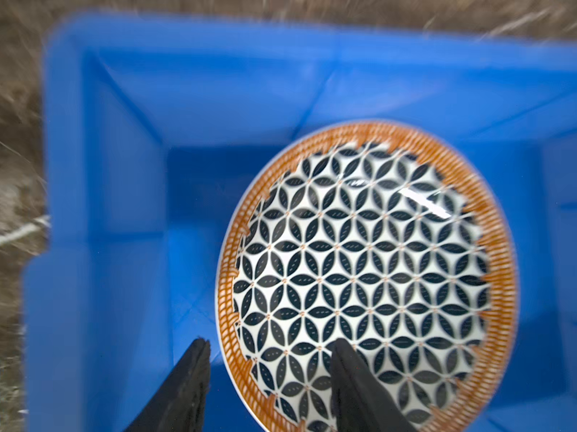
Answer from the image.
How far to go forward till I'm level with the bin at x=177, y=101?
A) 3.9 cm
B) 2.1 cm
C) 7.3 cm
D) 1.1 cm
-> C) 7.3 cm
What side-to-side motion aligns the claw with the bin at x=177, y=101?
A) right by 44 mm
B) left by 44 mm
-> B) left by 44 mm
